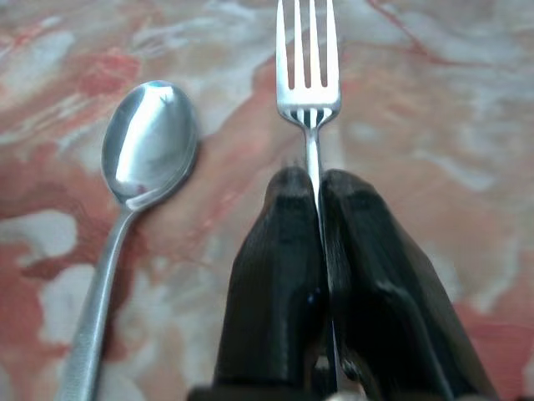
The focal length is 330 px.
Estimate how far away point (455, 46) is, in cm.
18.3
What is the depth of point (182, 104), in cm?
14.5
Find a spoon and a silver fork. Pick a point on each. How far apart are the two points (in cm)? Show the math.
Spoon: pixel (151, 141), depth ≈ 13.2 cm
Silver fork: pixel (310, 106), depth ≈ 13.8 cm
Offset in the image plane ≈ 6.6 cm
Depth offset = 13.8 - 13.2 = 0.6 cm
Distance = √(offset in the image plane² + depth offset²) = √(6.6² + 0.6²) = 6.6 cm
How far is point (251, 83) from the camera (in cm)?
16.3
